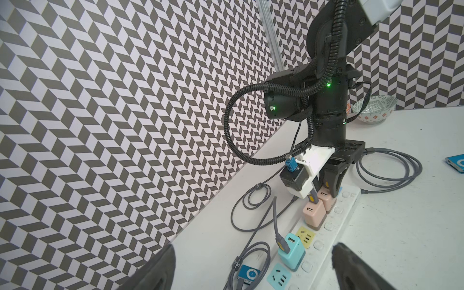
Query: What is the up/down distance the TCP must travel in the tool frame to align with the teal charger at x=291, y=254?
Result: 7.3 inches down
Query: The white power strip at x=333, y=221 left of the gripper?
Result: nope
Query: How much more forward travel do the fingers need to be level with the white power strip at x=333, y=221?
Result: 7.1 inches
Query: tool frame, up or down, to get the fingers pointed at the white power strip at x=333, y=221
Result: down
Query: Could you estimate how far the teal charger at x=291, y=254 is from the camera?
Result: 11.2 inches
